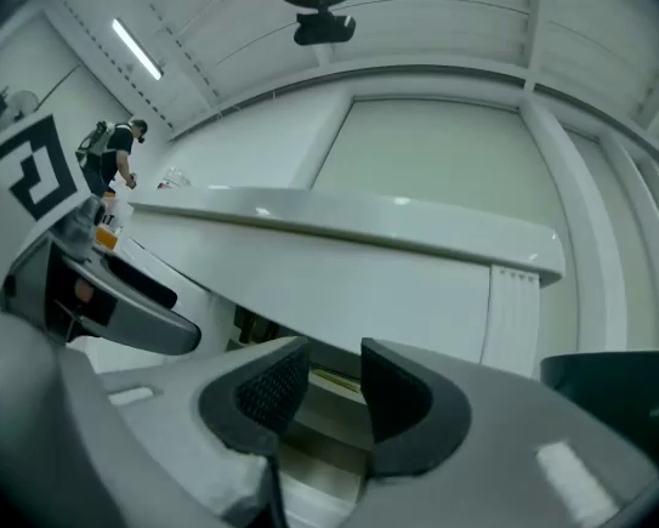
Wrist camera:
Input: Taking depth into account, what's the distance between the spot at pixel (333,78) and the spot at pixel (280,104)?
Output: Somewhere around 585 mm.
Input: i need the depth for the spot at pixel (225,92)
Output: Around 1551 mm.
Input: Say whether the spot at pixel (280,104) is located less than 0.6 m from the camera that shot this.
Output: No
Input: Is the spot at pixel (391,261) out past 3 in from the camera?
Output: Yes
